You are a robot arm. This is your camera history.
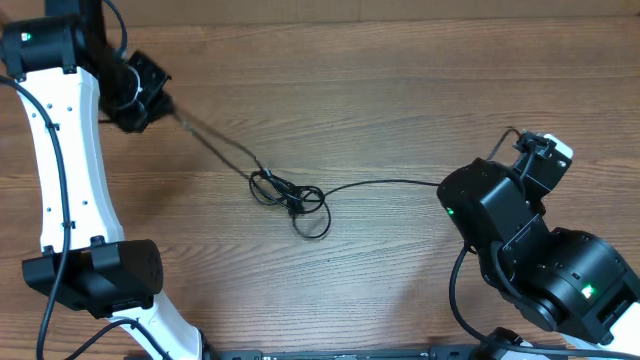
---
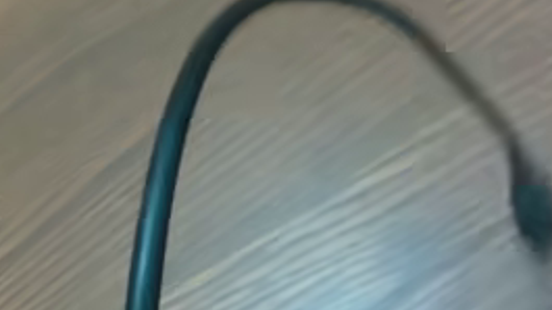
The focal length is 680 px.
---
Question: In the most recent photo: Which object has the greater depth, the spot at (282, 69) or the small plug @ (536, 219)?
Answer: spot at (282, 69)

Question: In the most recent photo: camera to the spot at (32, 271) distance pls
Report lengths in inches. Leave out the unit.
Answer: 18.4

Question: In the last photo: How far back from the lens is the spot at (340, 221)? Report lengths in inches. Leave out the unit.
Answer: 17.5

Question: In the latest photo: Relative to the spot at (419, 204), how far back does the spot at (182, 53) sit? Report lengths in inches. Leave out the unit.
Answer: 3.2

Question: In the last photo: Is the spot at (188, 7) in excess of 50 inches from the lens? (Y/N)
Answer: N

